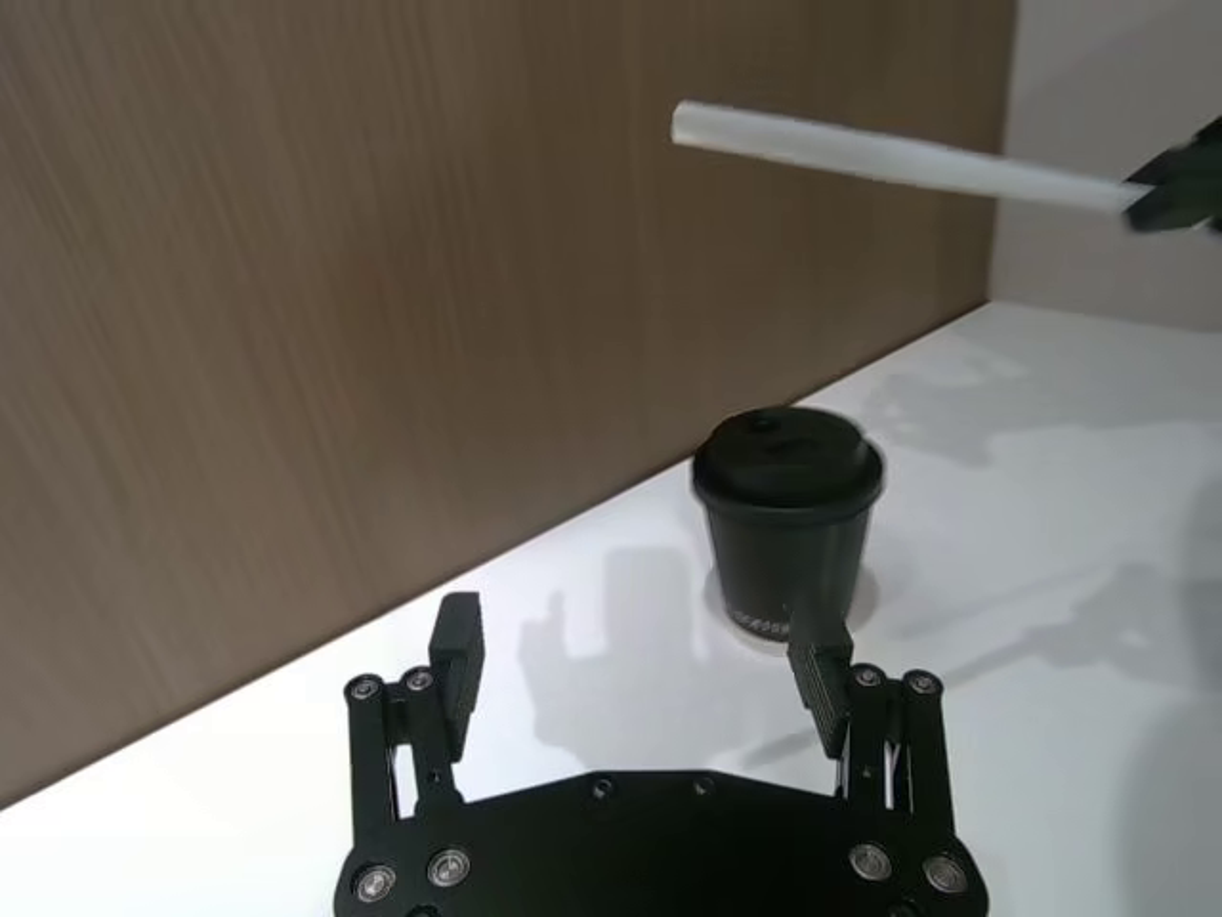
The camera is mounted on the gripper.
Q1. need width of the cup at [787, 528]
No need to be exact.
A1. Looks like 8 cm.

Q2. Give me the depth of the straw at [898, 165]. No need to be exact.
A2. 17 cm from the camera.

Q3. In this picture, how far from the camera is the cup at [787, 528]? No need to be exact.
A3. 31 cm from the camera.

